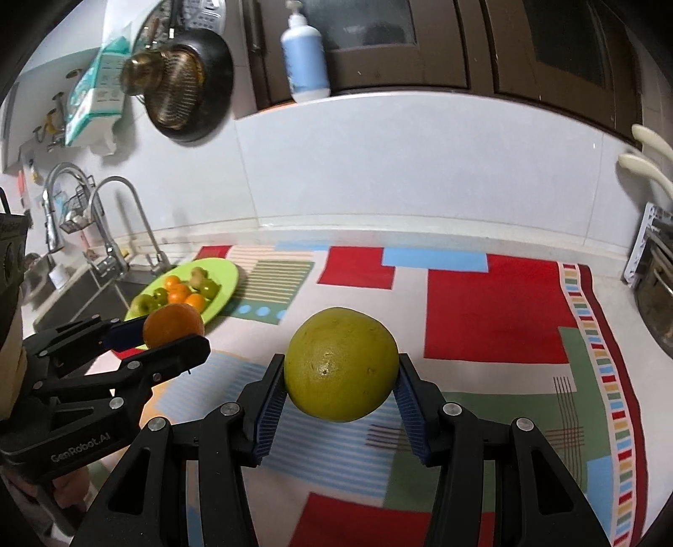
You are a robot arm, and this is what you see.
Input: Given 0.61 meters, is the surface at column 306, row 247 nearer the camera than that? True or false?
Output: true
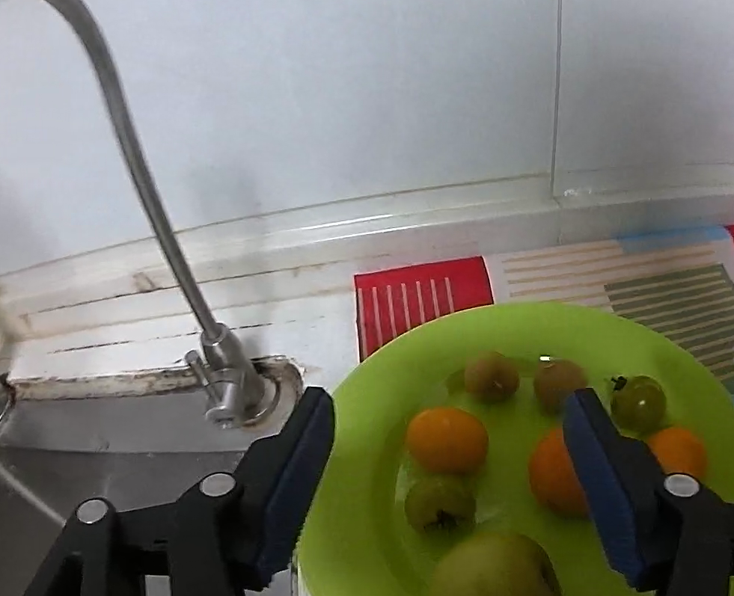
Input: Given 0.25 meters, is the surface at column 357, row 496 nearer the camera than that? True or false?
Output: true
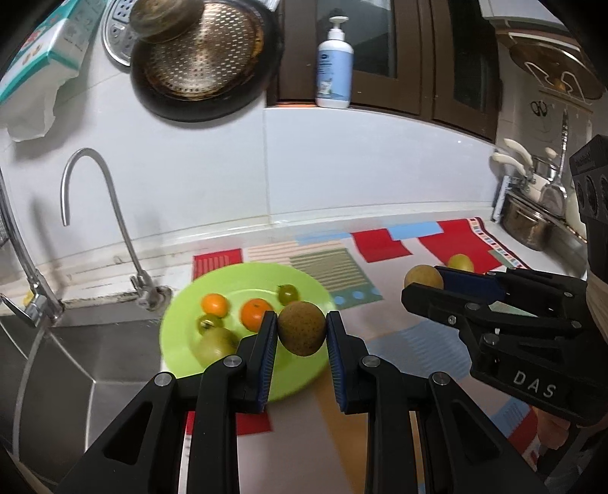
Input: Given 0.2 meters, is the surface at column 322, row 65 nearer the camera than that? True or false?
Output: false
